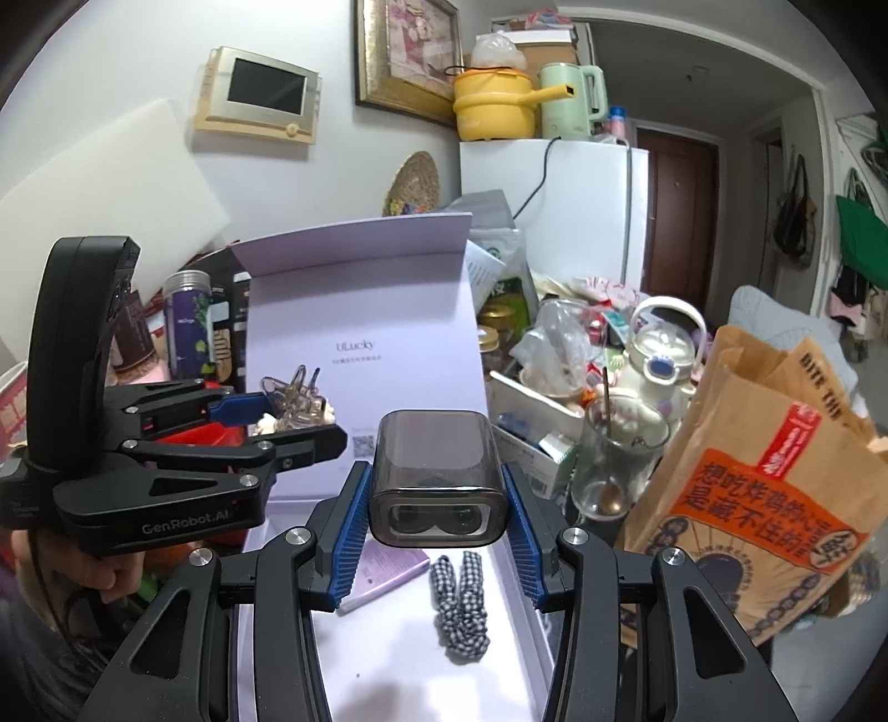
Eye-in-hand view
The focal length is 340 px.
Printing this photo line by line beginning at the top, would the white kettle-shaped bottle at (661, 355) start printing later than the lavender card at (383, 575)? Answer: No
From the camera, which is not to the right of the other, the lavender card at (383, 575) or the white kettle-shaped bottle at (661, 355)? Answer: The lavender card
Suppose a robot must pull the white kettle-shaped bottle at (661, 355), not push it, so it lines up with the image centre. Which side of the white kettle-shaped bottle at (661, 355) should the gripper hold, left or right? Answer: Left
